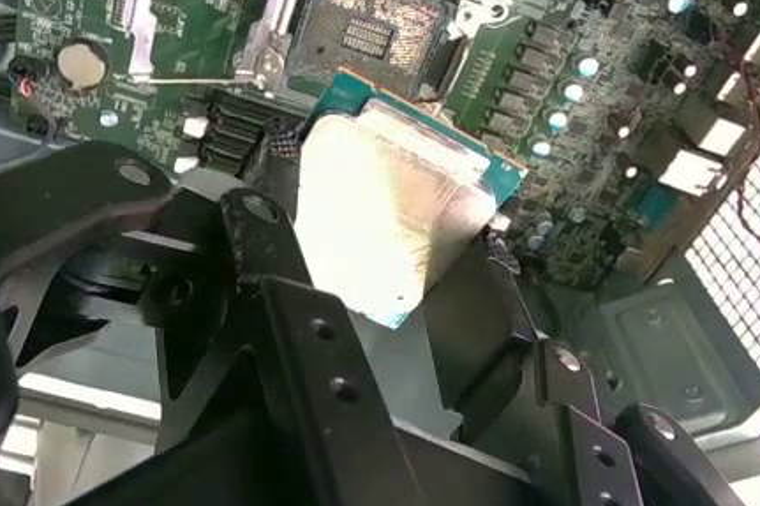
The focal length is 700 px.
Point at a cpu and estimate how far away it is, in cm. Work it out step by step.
Pixel: (388, 200)
Edge pixels: (301, 159), (459, 251)
Apparent size = sqrt((459 - 301)**2 + (251 - 159)**2) = 183 px
Real size ~ 4.0 cm
Distance from the camera = focal length * real size / apparent size = 700 * 4.0 / 183 = 15.3 cm
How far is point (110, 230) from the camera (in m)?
0.095
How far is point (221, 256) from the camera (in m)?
0.105
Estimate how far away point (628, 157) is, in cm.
32.3
